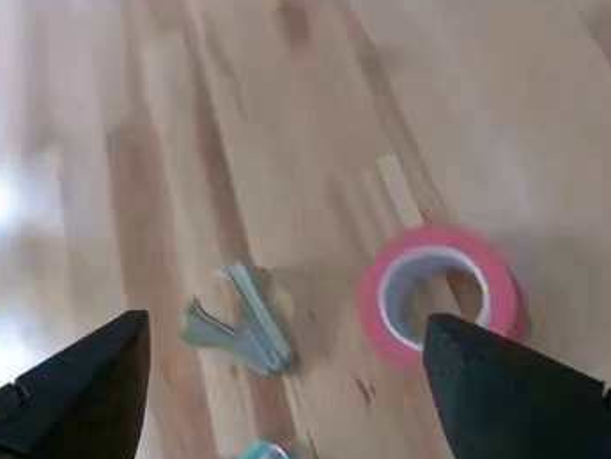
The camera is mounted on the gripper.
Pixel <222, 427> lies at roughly 28.2 cm from the camera.
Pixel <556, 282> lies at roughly 24.1 cm from the camera.
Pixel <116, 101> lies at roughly 39.2 cm from the camera.
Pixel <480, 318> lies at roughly 22.4 cm from the camera.
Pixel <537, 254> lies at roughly 24.7 cm from the camera.
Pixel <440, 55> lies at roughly 29.4 cm from the camera.
